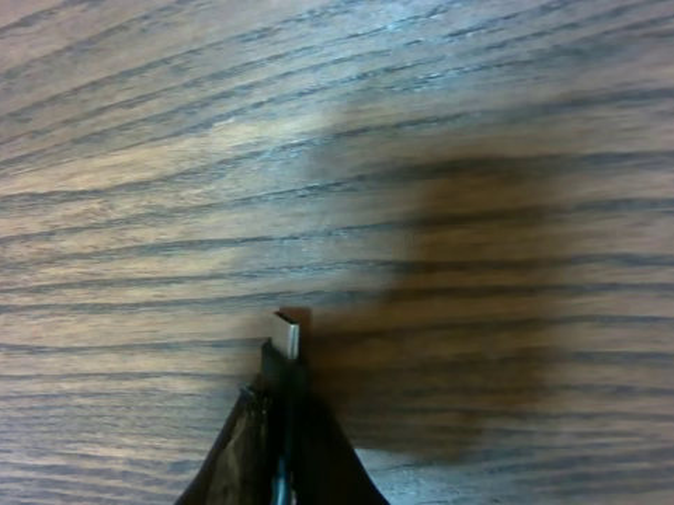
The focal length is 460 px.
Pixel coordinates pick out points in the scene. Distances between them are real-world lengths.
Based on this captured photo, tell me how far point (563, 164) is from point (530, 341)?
33 millimetres

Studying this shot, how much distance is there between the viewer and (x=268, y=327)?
0.311 feet

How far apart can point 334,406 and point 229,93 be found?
0.07m

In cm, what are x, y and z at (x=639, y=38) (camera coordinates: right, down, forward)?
(4.9, -3.5, 7.8)

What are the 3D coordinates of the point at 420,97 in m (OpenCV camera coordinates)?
(0.015, -0.028, 0.083)

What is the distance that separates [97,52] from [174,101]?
0.02 metres

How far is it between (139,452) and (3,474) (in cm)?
4.2

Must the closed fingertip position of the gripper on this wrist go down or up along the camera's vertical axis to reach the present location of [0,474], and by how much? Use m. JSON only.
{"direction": "down", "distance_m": 0.024}

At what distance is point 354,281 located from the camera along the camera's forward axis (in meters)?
0.09

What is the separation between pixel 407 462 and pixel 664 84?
3.31 inches

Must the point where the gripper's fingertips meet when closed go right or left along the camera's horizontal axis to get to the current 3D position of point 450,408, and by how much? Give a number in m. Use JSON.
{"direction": "right", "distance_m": 0.031}

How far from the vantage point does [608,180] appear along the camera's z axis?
8.3 cm

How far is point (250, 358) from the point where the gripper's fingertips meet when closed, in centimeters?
1.6

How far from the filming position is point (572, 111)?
0.08 meters

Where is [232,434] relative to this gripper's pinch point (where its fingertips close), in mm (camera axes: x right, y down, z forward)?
(-8, -5, -22)

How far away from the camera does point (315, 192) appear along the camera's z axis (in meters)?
0.09

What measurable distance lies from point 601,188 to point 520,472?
0.191 feet

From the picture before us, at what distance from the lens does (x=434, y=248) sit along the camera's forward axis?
88 mm

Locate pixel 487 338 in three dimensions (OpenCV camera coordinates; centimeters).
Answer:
(2.9, 1.7, 9.1)

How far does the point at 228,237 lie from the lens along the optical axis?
0.09 meters

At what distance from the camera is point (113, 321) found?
0.323 ft

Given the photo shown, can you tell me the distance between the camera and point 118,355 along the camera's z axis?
10.0 cm
